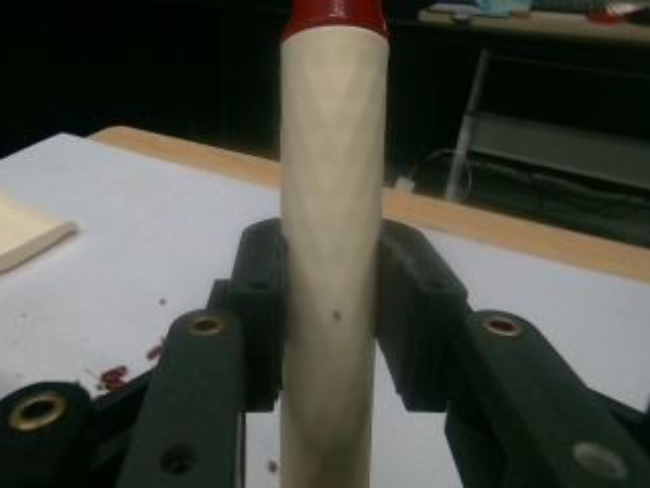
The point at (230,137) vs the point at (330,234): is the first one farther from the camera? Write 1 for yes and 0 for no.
1
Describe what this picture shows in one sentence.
A dark two-fingered gripper holds a cream-colored cylindrical object with a red top above a white surface with a wooden edge.
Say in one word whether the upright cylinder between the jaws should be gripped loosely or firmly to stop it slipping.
Firmly
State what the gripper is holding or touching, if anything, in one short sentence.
The gripper is holding a cream cylindrical object with a red end.
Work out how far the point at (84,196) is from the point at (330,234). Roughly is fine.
I'd say 48 cm.
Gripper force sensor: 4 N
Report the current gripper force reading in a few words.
4 N
